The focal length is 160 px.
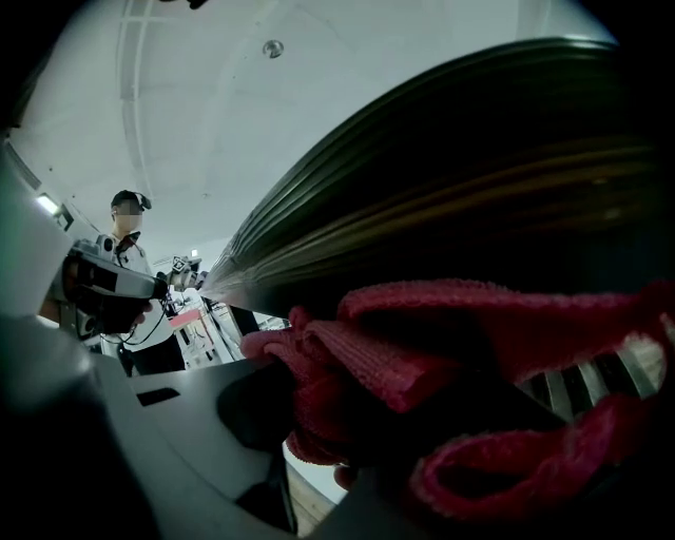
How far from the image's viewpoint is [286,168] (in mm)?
3756

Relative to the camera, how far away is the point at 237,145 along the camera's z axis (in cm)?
256.5

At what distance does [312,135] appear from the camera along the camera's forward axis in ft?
10.371

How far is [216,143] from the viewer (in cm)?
226.2

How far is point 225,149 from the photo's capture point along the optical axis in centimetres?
248.4

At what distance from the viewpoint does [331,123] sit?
2987mm

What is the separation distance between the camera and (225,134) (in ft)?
7.191
